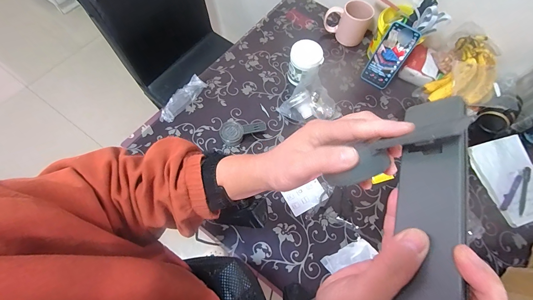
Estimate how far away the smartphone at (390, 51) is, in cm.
73.7
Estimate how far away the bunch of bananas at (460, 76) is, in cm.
68.6
